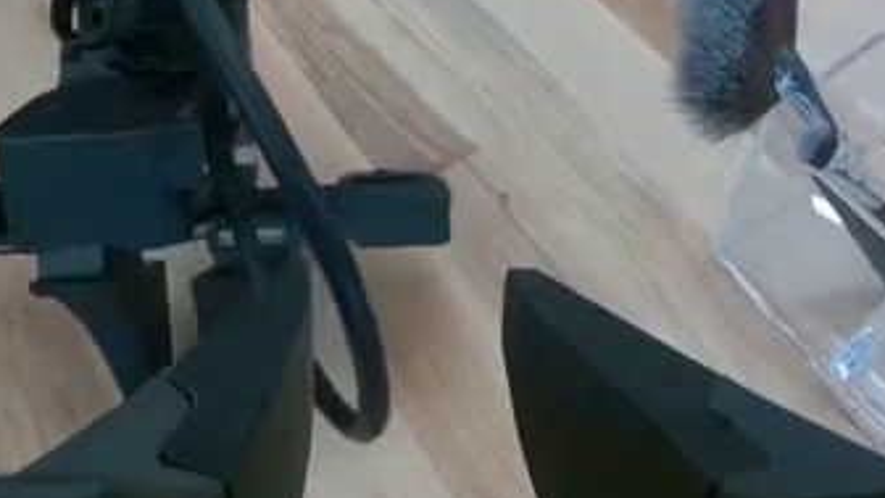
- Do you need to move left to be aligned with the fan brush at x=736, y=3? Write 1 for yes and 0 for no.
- 0
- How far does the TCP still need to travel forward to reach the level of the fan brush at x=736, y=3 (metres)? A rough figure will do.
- 0.11 metres in the pointing direction.
